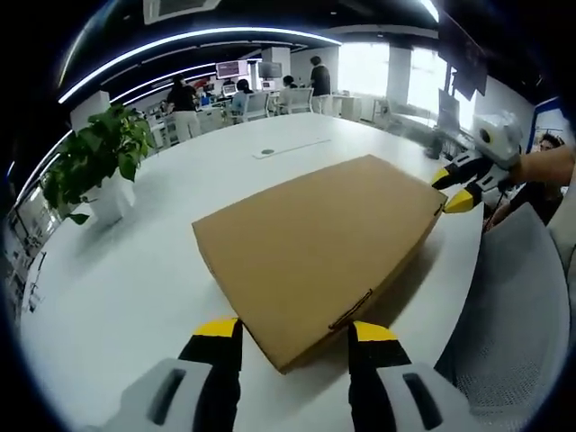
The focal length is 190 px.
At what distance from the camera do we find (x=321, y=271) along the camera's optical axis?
0.13 meters

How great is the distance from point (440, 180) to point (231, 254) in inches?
11.74

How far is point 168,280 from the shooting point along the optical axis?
22.7 centimetres

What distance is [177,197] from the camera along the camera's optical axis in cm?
38.3

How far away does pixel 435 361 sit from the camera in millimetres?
138

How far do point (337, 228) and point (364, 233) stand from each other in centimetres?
2.5

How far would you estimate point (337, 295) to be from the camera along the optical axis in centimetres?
11.5

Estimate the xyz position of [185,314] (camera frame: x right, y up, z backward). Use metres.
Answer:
(-0.139, -0.099, -0.193)

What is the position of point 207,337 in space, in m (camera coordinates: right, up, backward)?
(-0.047, -0.054, -0.081)

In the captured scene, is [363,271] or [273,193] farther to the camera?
[273,193]

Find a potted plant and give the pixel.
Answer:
[94, 171]

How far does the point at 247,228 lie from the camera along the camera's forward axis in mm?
162

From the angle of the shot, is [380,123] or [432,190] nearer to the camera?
[432,190]

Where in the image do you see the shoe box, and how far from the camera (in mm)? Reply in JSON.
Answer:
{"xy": [315, 243], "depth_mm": 149}

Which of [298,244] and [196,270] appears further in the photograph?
[196,270]

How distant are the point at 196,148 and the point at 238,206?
675 mm

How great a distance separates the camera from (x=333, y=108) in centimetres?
363.2

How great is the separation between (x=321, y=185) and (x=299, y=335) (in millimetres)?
163

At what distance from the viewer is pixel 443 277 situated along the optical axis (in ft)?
0.72

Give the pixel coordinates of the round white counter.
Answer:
(126, 279)
